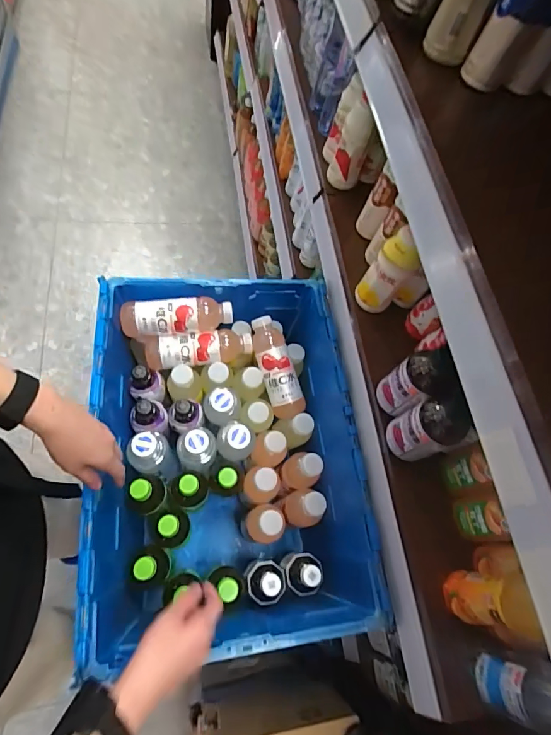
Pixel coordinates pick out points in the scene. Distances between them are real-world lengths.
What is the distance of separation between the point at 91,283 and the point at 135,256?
243 millimetres

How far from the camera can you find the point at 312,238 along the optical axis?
108.4cm

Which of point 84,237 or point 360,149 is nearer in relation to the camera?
point 360,149

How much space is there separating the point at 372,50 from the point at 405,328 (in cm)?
44.3

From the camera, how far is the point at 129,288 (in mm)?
725

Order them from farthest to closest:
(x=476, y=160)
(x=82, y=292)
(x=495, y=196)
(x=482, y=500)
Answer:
(x=82, y=292) → (x=495, y=196) → (x=476, y=160) → (x=482, y=500)

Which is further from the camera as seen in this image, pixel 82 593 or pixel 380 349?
pixel 380 349

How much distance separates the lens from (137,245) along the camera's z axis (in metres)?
1.70

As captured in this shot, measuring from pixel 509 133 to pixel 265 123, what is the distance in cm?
98.1

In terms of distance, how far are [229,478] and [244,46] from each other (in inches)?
79.76

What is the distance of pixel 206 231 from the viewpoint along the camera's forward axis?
1.85 m

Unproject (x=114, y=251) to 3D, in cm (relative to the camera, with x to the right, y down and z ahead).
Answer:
(-67.5, -48.5, 168.9)

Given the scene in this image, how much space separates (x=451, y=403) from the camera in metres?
0.53

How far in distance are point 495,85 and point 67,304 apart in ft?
4.69

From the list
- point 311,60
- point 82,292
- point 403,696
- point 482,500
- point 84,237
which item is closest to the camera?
point 482,500

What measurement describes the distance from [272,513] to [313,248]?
0.68m

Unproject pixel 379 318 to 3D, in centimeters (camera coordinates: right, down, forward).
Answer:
(19.8, -9.3, 76.5)

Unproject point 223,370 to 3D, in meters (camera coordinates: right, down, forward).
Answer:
(-0.098, 0.007, 0.760)

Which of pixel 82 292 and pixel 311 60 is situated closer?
pixel 311 60

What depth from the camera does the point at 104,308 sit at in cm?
66.4

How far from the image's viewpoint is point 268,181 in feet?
4.71

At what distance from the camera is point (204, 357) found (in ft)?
2.48

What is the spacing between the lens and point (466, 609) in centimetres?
52.1
